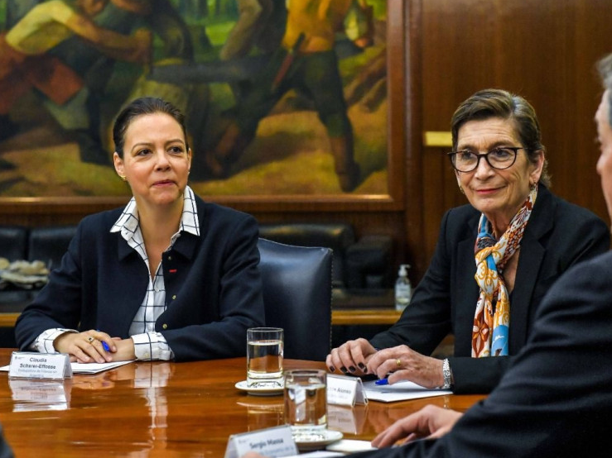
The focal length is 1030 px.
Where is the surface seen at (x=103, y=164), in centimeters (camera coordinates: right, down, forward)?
(-156, -50, 806)

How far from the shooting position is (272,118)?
7.94 meters

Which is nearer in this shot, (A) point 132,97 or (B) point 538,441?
(B) point 538,441

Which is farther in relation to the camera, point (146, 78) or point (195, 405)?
point (146, 78)

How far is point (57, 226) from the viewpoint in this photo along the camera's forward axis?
7789 mm

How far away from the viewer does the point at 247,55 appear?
26.1 ft

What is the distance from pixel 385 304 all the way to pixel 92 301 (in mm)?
2337

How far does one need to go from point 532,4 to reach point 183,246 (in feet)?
17.5

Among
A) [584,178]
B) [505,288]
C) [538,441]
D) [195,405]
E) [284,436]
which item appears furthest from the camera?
[584,178]

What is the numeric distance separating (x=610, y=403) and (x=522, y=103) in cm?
167

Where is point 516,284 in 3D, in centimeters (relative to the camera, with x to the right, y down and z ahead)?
(55, 15, 265)

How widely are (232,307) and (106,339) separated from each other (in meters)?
0.38

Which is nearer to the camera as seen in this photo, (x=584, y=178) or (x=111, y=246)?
(x=111, y=246)

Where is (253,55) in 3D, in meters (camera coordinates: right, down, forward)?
(-0.40, -1.33, 7.94)

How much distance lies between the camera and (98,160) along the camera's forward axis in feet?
26.5

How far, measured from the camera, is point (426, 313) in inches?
115

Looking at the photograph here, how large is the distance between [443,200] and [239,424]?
5899mm

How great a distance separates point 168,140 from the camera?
3.14 metres

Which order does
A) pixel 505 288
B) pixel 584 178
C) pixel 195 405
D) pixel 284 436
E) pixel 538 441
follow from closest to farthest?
pixel 538 441, pixel 284 436, pixel 195 405, pixel 505 288, pixel 584 178

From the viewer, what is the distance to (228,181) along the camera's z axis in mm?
7972

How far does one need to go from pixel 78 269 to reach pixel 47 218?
5158mm

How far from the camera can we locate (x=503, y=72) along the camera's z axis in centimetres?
768

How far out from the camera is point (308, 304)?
9.93 ft
